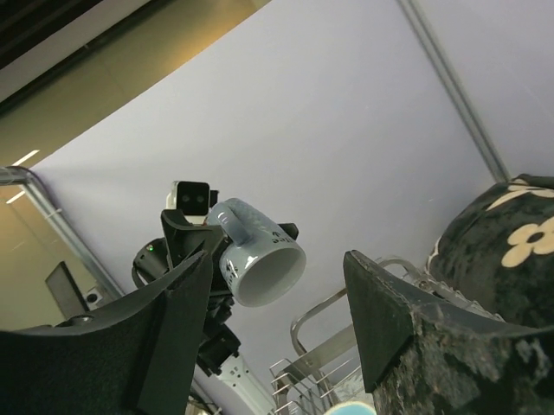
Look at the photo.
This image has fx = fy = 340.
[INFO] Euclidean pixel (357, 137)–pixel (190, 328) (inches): 33.1
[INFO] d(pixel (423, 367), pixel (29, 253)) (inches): 99.7
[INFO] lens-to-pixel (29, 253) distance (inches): 80.7
